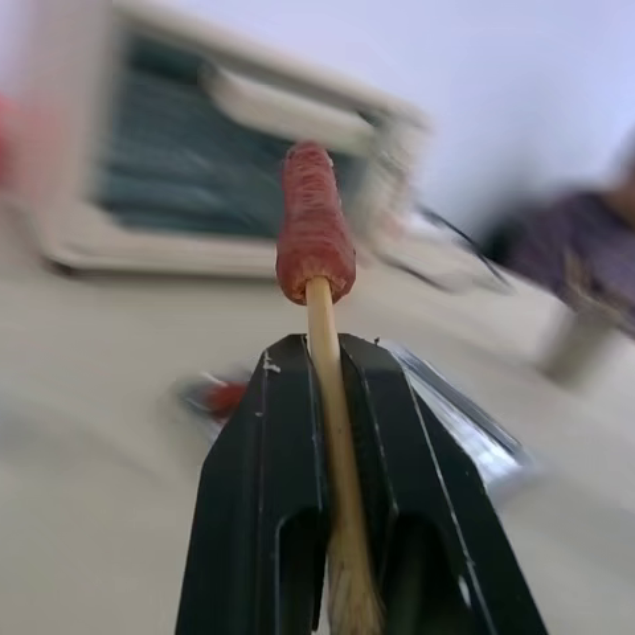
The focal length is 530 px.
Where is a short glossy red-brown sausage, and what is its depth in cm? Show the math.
Location: (315, 225)
Edges: (282, 224), (347, 224)
Apparent size = 347 - 282 = 65 px
Real size ≈ 1.6 cm
Distance = focal length × real size / apparent size = 530 × 1.6 / 65 = 13.0 cm
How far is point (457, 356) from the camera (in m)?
0.482
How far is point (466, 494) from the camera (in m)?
0.062
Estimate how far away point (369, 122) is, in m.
0.470
